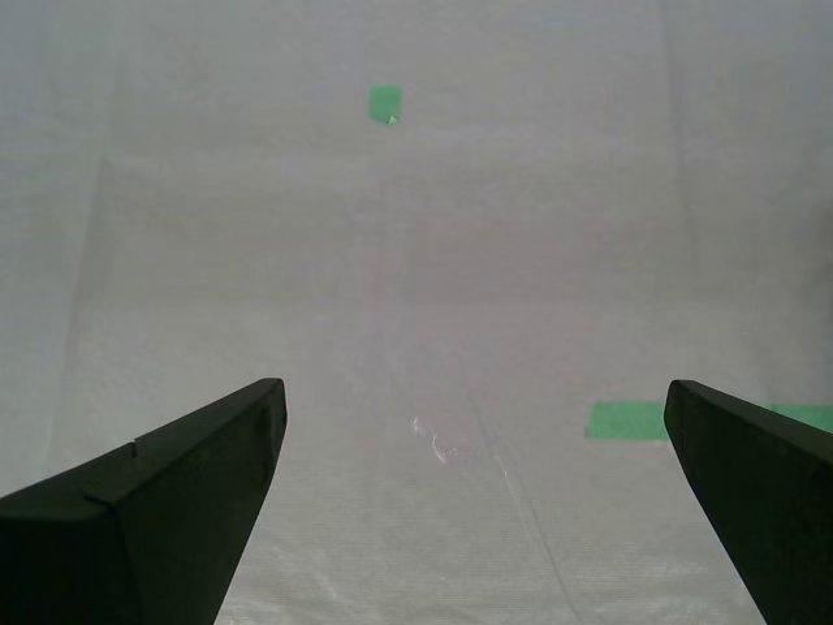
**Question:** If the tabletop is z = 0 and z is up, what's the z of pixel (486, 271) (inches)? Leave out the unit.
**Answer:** 0.0

